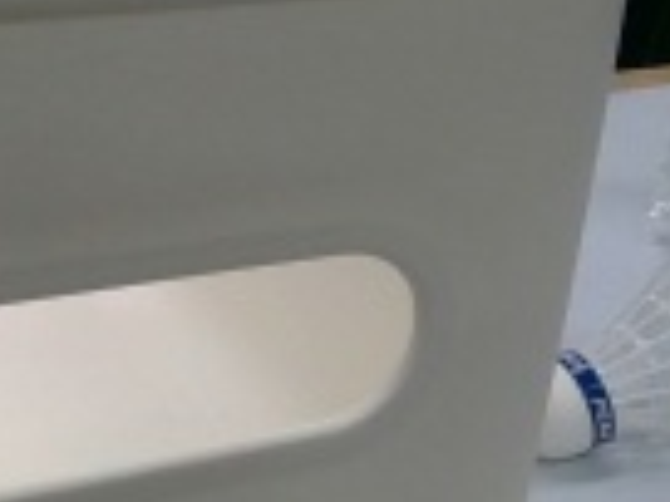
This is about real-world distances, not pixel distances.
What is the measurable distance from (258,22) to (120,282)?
0.111 ft

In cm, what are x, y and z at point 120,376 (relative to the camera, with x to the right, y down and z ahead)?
(-6.1, 3.6, 29.9)

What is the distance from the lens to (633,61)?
1656 millimetres

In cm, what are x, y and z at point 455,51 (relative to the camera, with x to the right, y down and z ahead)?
(1.4, -2.4, 13.5)

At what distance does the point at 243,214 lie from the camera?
0.128 meters

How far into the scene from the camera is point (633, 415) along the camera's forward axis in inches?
11.91

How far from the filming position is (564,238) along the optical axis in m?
0.164

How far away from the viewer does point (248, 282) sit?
311 millimetres

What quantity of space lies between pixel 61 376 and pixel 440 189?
0.608 ft

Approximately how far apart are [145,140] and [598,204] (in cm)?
38.0

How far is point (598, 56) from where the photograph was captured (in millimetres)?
154

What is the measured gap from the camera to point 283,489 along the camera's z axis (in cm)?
15.1

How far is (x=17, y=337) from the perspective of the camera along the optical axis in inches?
12.43

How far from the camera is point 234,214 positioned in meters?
0.128

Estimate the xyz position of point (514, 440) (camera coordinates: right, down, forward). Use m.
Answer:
(0.027, 0.030, 0.176)

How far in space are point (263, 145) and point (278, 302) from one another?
17.1cm

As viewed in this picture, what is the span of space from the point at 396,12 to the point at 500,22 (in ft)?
0.052

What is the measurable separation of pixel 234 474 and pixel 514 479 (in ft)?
0.183
